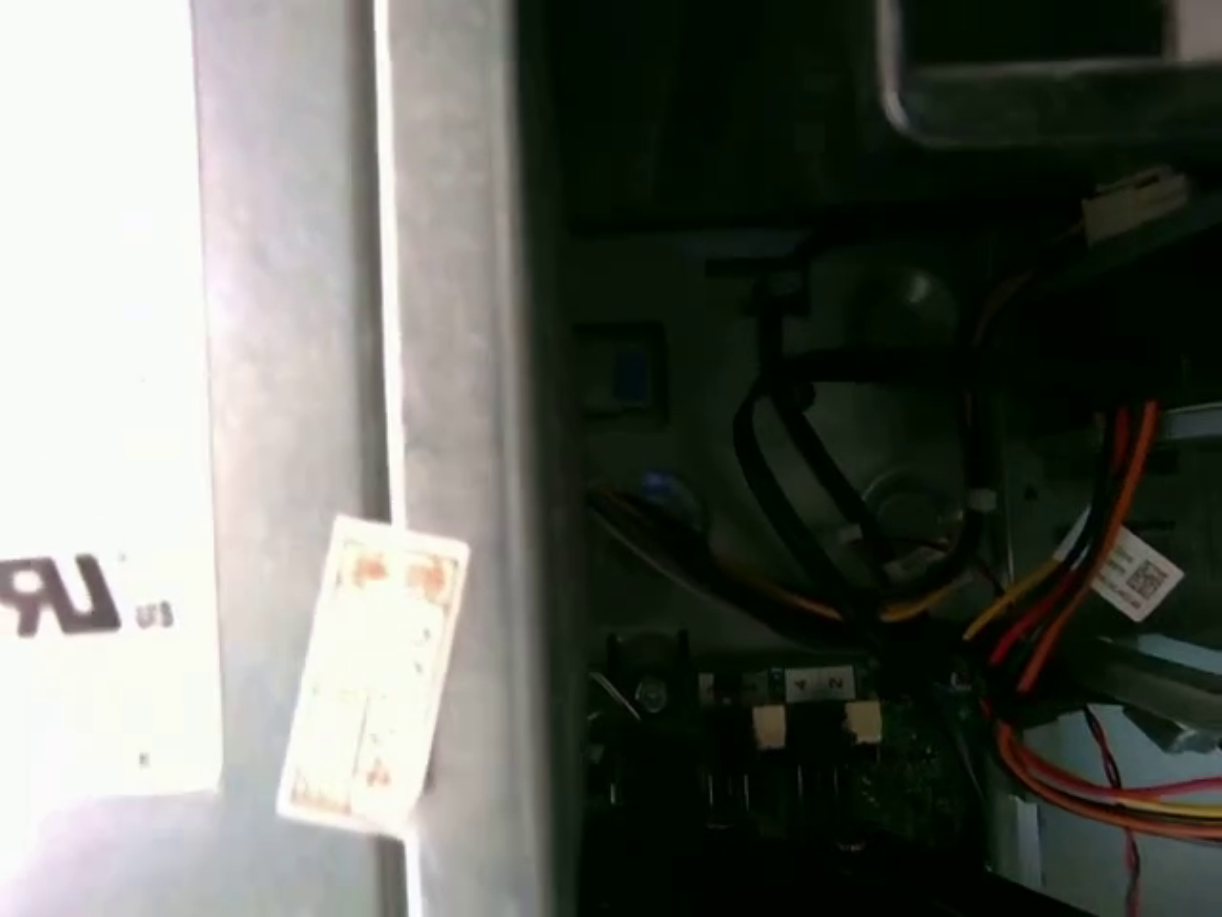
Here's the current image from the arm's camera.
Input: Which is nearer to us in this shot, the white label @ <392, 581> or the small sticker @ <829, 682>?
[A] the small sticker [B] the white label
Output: B
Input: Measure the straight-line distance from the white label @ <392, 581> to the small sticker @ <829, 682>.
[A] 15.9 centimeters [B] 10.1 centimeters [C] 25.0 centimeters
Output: A
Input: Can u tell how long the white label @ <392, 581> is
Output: 1.5 centimeters.
